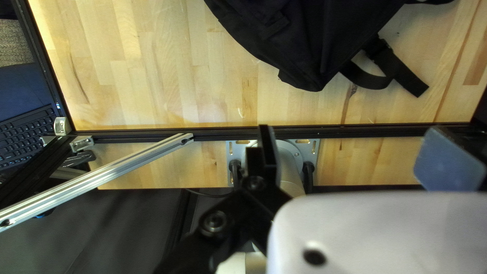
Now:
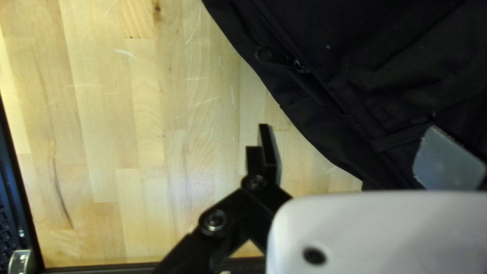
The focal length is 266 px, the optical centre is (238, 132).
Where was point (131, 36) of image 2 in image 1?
out of view
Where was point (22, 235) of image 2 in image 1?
[59, 107]
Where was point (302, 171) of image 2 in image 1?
[237, 63]
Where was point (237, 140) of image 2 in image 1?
[188, 39]
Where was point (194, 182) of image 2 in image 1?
[163, 71]
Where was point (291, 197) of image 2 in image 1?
on the gripper
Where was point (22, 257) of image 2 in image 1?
[61, 122]
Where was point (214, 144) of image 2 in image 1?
[173, 42]
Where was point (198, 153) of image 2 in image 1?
[163, 49]
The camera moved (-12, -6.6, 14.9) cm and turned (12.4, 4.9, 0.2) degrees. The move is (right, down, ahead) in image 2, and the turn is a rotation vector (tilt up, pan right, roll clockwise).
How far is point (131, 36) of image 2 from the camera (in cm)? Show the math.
Match in image 1: out of view, so can't triangulate
Estimated depth ≈ 26.5 cm
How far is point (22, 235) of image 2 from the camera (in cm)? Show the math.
Match in image 1: (59, 107)
Lens distortion: small
Without the rotation = (59, 107) rotated by (-12.4, -4.9, -0.2) degrees = (23, 166)
Shift in y = 166 − 235 = -69 px
Pixels from centre = 166 − 132 = 34 px
Depth = (focal length × move down − pixels from centre × move ahead) ÷ shift = (266 × (-6.6) − 34 × 14.9) ÷ (-69) = (-1755.6 − 506.6) ÷ (-69) = -2262.2 ÷ (-69) = 32.8 cm
